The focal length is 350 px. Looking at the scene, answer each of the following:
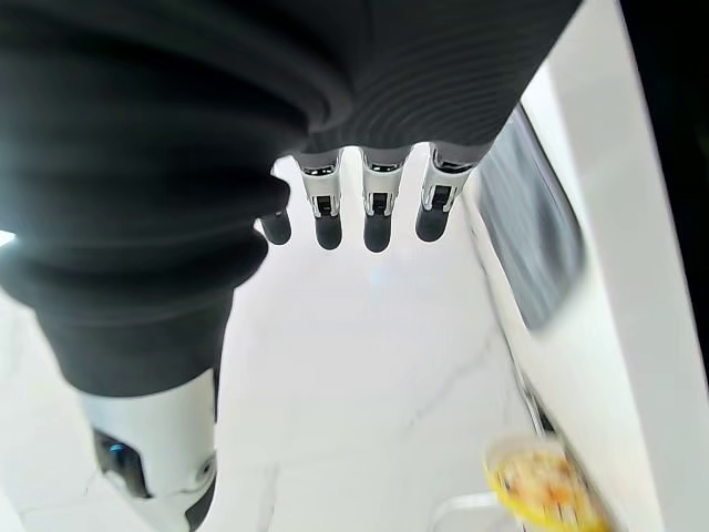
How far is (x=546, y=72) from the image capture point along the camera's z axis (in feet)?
0.797

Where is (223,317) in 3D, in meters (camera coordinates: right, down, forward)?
(-0.023, 0.007, 0.071)

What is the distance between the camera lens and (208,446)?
0.079 meters

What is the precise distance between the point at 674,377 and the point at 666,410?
2.7 cm

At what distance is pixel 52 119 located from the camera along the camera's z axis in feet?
0.138

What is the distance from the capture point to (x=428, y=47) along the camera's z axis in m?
0.061

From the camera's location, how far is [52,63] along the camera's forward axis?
0.130 feet

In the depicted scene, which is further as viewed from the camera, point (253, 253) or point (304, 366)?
point (304, 366)

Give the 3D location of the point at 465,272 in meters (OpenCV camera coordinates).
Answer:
(0.258, -0.026, 0.707)

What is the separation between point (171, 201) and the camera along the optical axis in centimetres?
5.1

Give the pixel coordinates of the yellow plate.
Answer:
(542,488)

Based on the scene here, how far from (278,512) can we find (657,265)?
2.440 feet

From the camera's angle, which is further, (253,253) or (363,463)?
(363,463)

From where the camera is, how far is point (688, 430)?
24.4cm

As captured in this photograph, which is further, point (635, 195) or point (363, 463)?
point (363, 463)

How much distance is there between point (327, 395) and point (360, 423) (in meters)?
0.086

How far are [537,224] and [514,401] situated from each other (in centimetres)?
46.9

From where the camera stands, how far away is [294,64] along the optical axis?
0.181 feet
